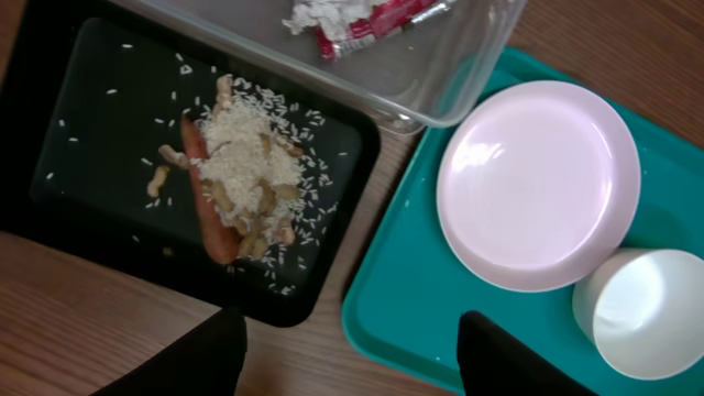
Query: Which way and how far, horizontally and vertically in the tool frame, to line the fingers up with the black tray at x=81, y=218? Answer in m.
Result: It's 0.234 meters left and 0.077 meters down.
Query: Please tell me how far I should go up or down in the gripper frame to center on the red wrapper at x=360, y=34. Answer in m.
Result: It's 0.065 meters up.
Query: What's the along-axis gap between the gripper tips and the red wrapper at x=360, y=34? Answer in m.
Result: Approximately 0.233 meters.
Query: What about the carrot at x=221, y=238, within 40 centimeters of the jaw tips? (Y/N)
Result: Y
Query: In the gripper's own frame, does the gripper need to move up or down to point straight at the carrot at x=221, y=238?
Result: You'd move down.
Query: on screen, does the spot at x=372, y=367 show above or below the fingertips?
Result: The spot at x=372, y=367 appears below the fingertips in the picture.
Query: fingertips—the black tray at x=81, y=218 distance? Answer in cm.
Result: Something like 31.4 centimeters.
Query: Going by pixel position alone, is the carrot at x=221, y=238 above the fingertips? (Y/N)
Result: Y.
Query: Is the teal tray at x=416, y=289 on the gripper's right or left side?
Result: Confirmed: right.
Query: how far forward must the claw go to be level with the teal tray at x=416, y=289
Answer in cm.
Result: The teal tray at x=416, y=289: 19.6 centimeters.
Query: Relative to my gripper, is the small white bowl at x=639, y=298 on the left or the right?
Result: Right, as far as I can tell.
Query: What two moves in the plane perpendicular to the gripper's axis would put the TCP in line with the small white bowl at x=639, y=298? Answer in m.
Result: You'd move 0.287 meters right and 0.173 meters down.
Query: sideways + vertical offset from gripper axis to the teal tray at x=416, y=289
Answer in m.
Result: Shift 0.060 meters right and 0.154 meters down.
